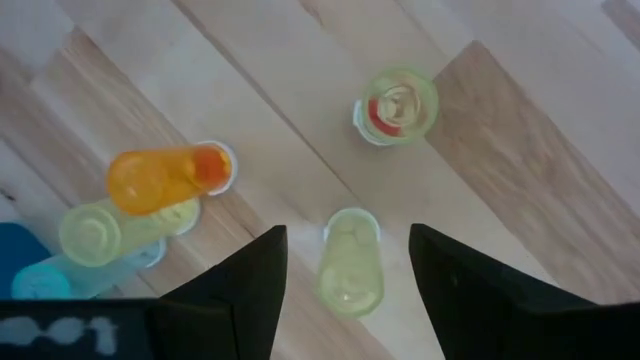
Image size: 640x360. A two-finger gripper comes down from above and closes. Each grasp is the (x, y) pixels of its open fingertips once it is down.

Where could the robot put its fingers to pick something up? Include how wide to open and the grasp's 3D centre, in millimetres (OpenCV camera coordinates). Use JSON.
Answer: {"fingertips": [[132, 135], [228, 214]], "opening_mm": 53, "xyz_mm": [-60, -4, 136]}

